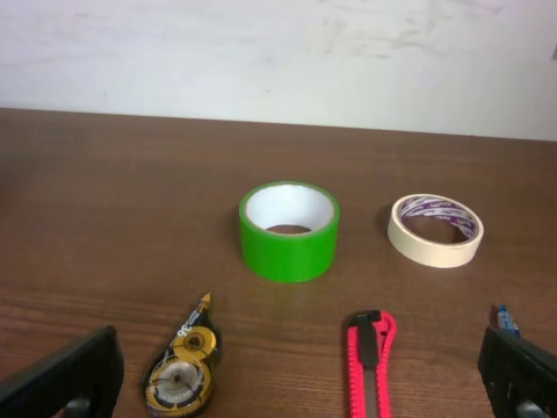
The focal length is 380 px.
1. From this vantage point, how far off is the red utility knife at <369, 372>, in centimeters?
25.8 cm, roughly.
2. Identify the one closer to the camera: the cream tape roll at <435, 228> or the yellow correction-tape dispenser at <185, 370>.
The yellow correction-tape dispenser sits closer.
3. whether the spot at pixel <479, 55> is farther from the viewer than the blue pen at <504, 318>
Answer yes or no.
Yes.
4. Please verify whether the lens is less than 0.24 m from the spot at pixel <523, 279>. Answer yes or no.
No.
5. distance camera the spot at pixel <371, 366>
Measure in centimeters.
Roughly 25.4 cm from the viewpoint.
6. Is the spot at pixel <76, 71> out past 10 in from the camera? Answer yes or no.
Yes.
